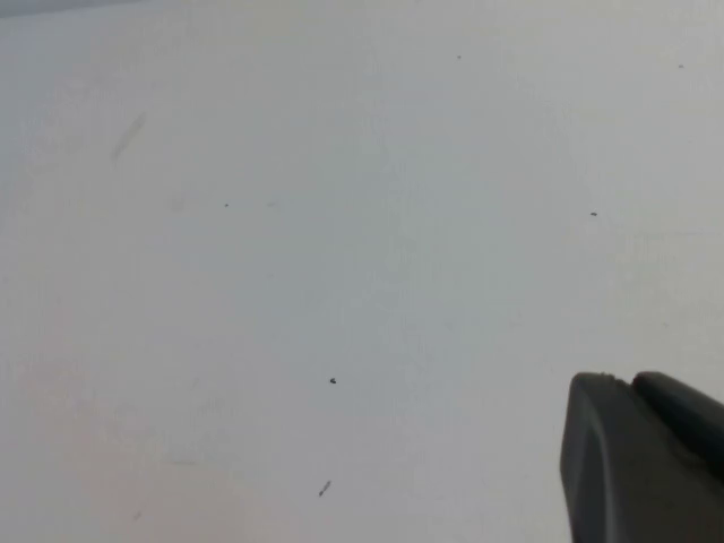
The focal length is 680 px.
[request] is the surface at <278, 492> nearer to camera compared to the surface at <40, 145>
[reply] yes
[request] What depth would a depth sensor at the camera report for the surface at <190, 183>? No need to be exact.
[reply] ~428 mm
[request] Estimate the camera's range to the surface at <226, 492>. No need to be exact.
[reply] ~285 mm
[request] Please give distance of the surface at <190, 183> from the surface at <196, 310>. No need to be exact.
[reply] ~108 mm
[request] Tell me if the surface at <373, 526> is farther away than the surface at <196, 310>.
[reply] no
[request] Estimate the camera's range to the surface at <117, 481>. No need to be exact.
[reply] ~293 mm
